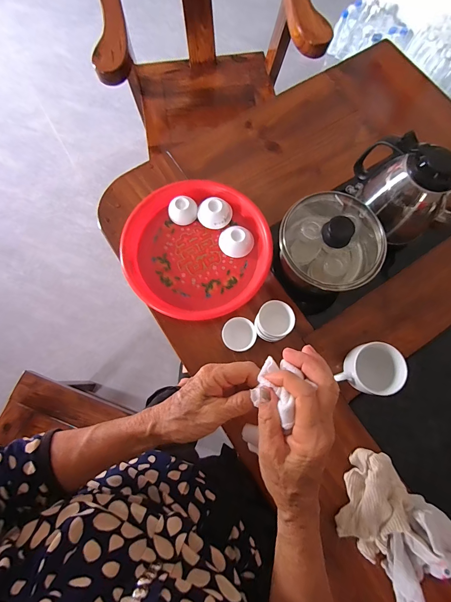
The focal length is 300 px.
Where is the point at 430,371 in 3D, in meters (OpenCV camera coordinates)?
(0.341, 0.117, 0.501)

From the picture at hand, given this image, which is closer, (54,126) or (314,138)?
(314,138)

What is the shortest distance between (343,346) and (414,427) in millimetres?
167

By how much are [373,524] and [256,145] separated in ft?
2.213

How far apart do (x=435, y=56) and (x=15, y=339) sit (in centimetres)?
202.1

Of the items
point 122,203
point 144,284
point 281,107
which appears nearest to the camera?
point 144,284

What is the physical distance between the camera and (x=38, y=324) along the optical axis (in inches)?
48.27

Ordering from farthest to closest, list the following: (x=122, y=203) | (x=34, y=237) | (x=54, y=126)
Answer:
(x=54, y=126), (x=34, y=237), (x=122, y=203)

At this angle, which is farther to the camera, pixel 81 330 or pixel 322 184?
pixel 81 330

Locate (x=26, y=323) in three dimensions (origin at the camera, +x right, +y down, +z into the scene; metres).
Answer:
(-0.810, 0.093, 1.226)

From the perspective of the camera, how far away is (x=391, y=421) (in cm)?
49.5

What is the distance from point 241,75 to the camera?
3.592 ft

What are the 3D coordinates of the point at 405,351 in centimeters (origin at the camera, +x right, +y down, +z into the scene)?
(30.5, 8.5, 51.1)

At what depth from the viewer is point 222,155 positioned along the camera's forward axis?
61.8cm

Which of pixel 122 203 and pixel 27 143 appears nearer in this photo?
pixel 122 203

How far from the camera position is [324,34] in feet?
2.571

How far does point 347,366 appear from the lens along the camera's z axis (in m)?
0.459

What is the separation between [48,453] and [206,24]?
1.304 meters

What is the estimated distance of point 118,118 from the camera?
1.491 meters

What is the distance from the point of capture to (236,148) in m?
0.623

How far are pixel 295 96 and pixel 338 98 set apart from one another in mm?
91

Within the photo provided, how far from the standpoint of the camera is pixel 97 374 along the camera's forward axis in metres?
1.169

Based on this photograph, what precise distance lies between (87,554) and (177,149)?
613 mm
